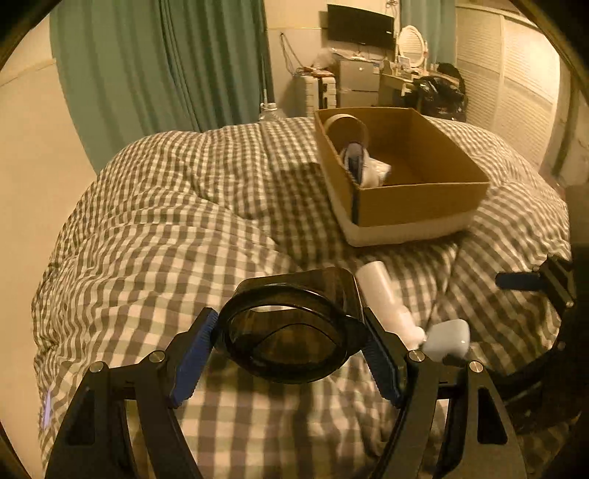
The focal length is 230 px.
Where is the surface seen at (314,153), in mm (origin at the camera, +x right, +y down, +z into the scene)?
(57, -195, 415)

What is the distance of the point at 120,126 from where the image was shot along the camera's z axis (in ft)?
2.64

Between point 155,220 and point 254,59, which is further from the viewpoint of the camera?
point 254,59

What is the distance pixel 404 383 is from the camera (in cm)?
6.0

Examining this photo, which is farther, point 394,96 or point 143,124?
point 394,96

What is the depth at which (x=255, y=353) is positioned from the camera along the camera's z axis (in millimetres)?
101

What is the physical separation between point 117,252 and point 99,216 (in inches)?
9.81

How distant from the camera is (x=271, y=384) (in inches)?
4.70

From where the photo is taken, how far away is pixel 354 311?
3.50 inches

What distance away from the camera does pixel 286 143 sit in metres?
0.43

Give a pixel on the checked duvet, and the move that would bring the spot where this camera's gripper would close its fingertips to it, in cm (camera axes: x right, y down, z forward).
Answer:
(165, 240), offset (-12.2, -4.7, 7.7)

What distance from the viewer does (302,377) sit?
0.10 m

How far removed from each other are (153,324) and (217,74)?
2.37 meters

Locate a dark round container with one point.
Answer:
[290, 327]

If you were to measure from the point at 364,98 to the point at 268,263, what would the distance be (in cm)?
211.7

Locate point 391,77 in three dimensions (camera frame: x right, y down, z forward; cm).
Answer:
(104.9, -171.4, 155.3)

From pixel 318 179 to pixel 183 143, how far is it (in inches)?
12.17

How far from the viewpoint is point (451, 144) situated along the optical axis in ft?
0.77

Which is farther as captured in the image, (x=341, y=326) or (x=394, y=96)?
(x=394, y=96)
